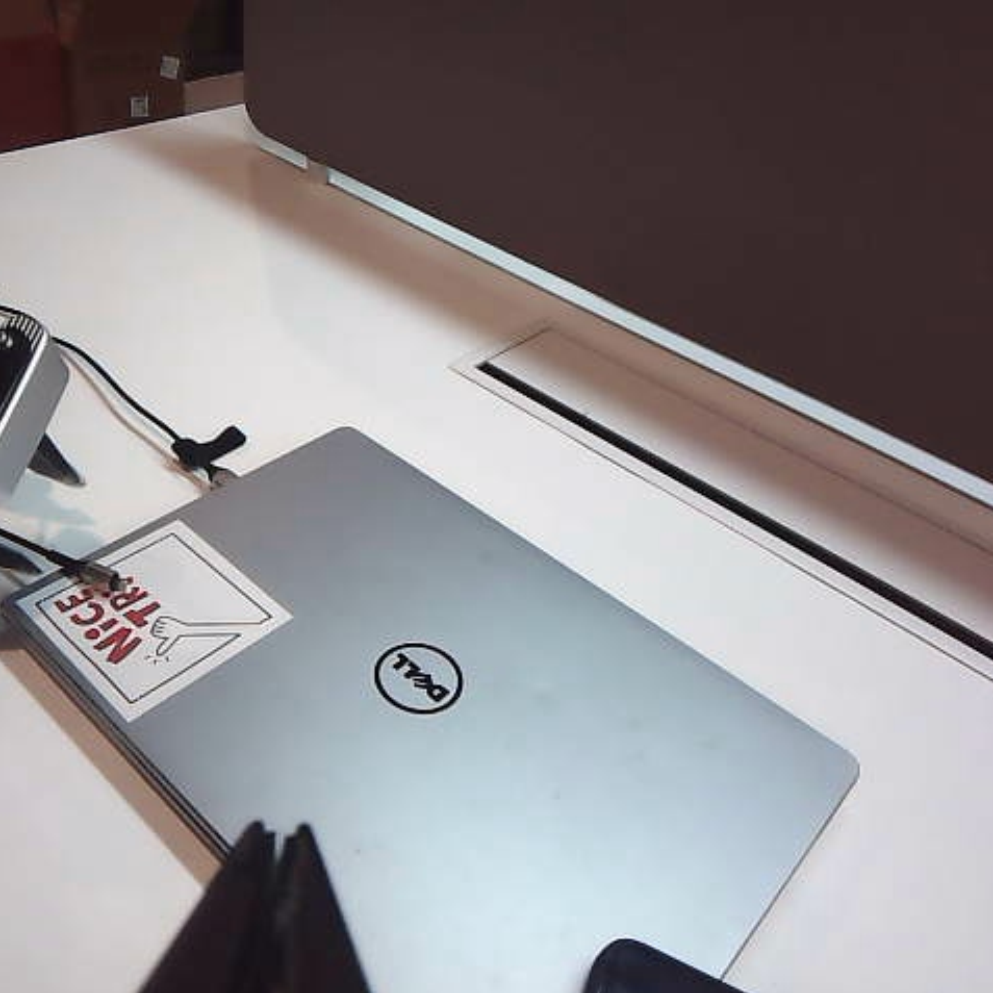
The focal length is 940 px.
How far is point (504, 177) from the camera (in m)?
0.746
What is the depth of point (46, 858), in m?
0.364
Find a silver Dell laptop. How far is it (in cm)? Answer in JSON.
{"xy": [444, 706], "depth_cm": 41.5}
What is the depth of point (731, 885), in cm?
36.4
